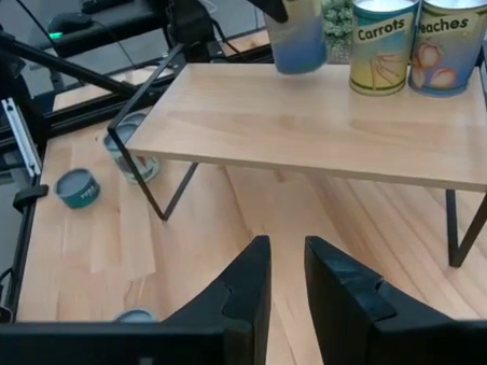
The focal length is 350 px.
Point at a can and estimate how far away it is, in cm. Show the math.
Location: (456, 12)
Endpoints: (417, 35), (479, 47)
Size in pixels = √((479 - 417)² + (47 - 35)²) = 63 px
Physical size ≈ 6.1 cm
Depth = focal length · physical size / size in pixels = 350 · 6.1 / 63 = 33.9 cm
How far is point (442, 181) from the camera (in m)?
0.319
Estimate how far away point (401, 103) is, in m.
0.396
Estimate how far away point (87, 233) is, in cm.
54.1
